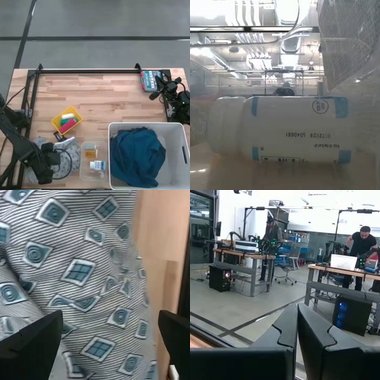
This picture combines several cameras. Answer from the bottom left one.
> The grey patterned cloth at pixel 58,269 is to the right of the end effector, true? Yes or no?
No
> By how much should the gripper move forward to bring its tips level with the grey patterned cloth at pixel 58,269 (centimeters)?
~1.8 centimeters
